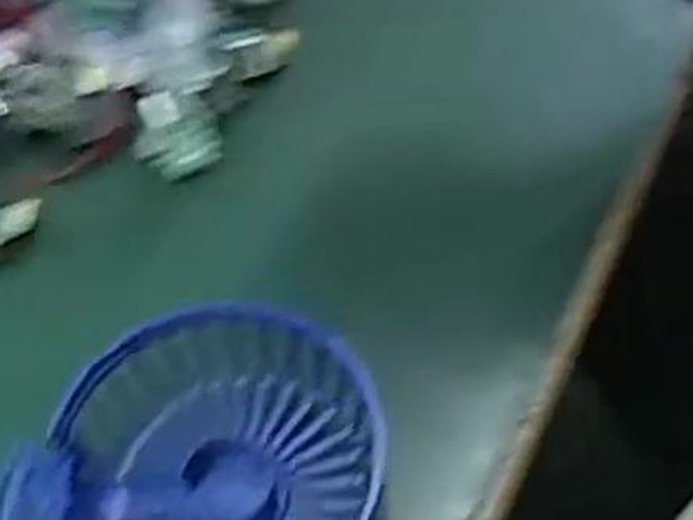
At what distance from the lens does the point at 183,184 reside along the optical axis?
381mm

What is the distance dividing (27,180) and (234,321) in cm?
12.1

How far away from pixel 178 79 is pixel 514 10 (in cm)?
13.1

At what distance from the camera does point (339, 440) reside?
31.4cm

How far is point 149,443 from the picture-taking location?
316 millimetres

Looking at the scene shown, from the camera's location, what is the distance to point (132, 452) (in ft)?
1.04

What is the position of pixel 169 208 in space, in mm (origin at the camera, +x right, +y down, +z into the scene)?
(-61, -18, 375)

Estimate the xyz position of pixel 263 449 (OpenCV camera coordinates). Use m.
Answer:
(-0.024, 0.055, 0.312)

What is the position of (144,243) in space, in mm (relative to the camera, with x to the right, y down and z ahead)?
(-69, -5, 373)

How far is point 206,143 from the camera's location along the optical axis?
38.0 cm

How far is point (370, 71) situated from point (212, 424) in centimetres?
16.3

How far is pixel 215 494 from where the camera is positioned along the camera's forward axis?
0.31 meters

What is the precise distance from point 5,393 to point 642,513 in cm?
39.6

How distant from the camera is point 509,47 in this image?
0.42m

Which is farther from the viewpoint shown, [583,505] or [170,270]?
[583,505]

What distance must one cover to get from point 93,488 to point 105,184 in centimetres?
11.6

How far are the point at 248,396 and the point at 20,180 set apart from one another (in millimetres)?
129

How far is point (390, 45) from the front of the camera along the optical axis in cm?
41.8

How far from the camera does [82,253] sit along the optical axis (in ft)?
1.21
